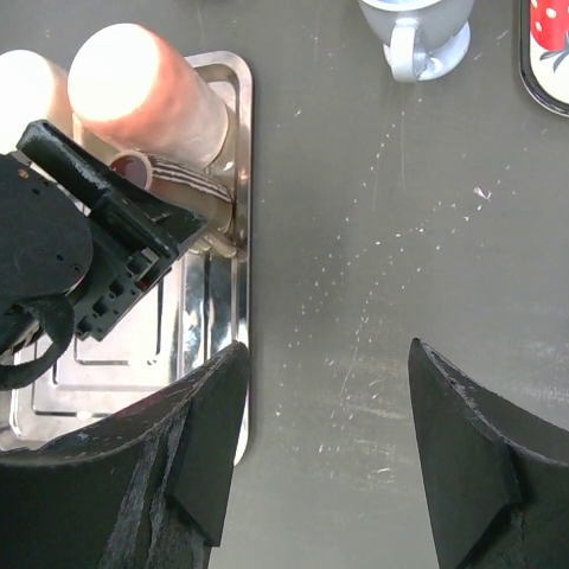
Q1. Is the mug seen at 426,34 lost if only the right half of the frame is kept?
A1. no

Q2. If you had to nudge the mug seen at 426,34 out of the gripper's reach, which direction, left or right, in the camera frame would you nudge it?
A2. right

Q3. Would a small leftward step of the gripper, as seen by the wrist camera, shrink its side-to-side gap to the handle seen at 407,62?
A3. no

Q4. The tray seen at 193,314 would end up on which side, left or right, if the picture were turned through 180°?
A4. right

